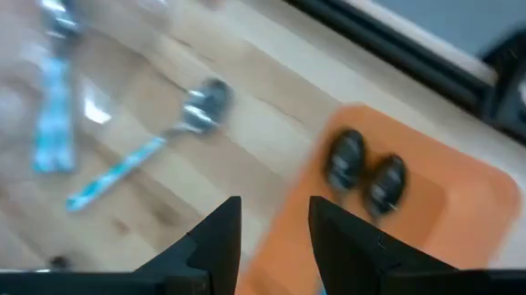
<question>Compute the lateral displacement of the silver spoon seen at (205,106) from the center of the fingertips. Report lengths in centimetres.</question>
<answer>Left: 5.5 centimetres</answer>
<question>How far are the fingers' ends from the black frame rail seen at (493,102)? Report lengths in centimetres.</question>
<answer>22.1 centimetres</answer>
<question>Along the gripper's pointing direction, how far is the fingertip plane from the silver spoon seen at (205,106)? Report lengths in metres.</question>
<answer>0.175 metres</answer>
